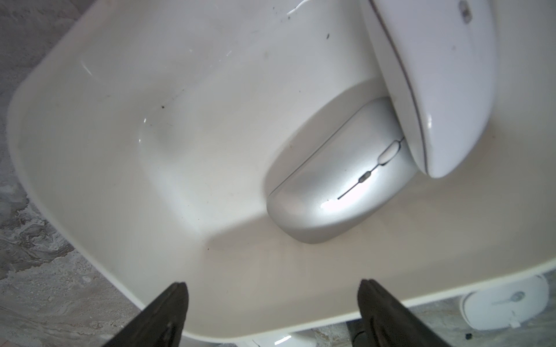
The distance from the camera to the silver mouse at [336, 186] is 5 inches.
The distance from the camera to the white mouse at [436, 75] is 4 inches.
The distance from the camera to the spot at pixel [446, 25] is 3 inches.
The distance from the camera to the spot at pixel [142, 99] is 5 inches.
